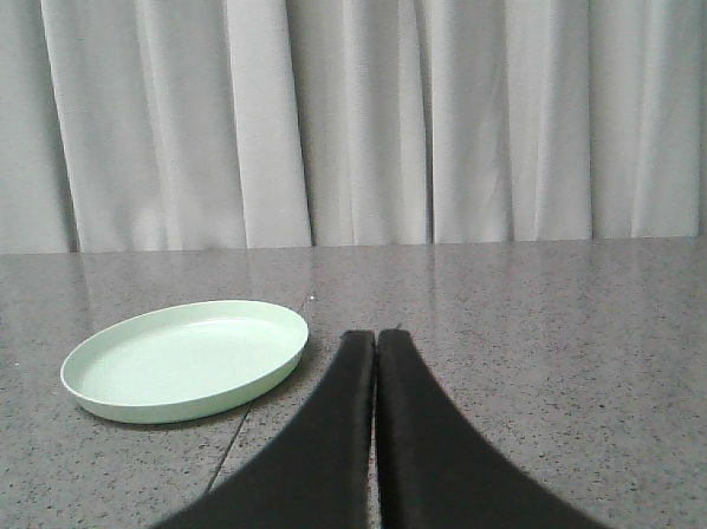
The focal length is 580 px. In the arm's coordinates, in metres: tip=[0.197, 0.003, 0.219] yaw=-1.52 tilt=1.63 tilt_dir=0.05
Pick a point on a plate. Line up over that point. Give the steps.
Plate: pixel (186, 359)
Going straight down, the gripper lands: below the image
Error right in the image ≈ -0.151 m
Error up in the image ≈ 0.298 m
Image right, in the arm's axes = (cos(yaw), sin(yaw)) = (cos(-1.52), sin(-1.52)) = (0.051, -0.999)
Image up, in the arm's axes = (-sin(yaw), cos(yaw)) = (0.999, 0.051)
Move = error right × image right + error up × image up = -0.151 × (0.051, -0.999) + 0.298 × (0.999, 0.051) = (0.290, 0.166) m
Target = tip + move = (0.197, 0.003) + (0.290, 0.166) = (0.487, 0.169) m
Length of the move = √(0.290² + 0.166²) = 0.334 m
Lined up before the move (within 0.02 m)? 0.334 ≥ 0.02, so no
